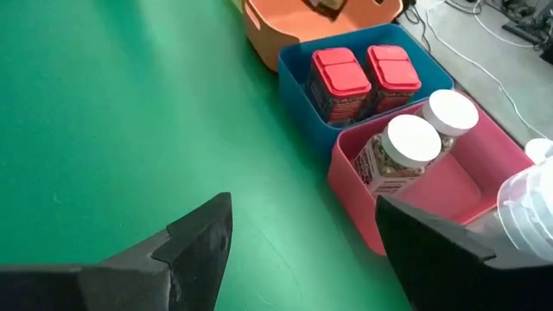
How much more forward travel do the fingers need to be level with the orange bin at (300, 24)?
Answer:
The fingertips would come level with the orange bin at (300, 24) after a forward move of 40.8 centimetres.
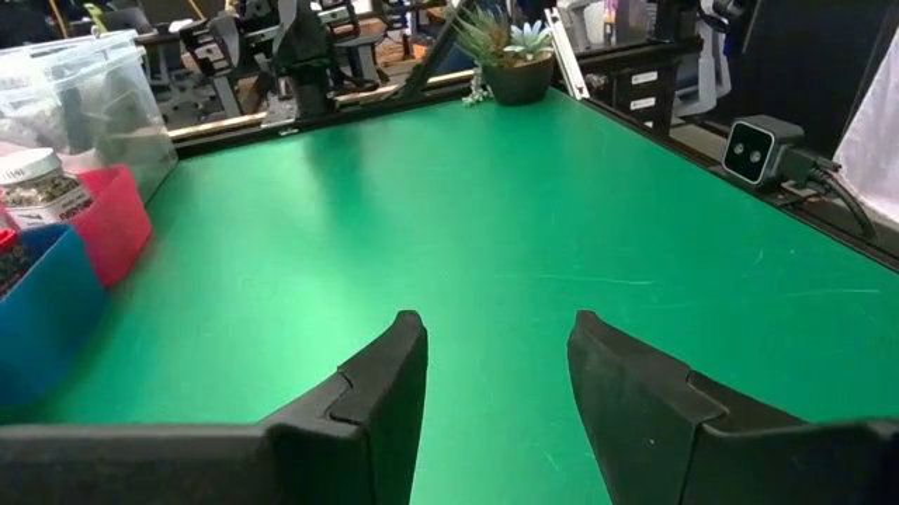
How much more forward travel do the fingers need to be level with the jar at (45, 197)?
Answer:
The fingertips would come level with the jar at (45, 197) after a forward move of 25.5 centimetres.
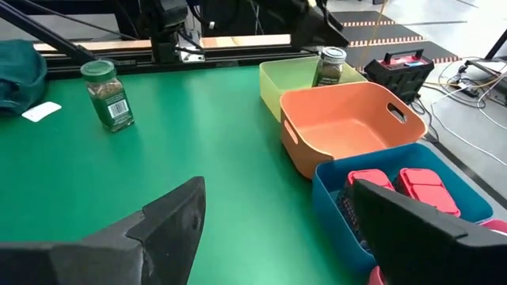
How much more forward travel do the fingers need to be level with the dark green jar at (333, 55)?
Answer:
The fingertips would come level with the dark green jar at (333, 55) after a forward move of 40.4 centimetres.
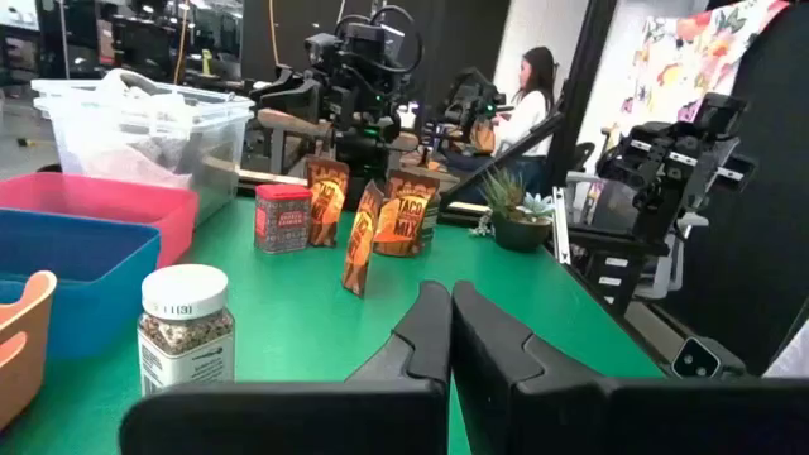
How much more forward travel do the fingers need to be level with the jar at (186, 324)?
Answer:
The fingertips would come level with the jar at (186, 324) after a forward move of 11.8 centimetres.
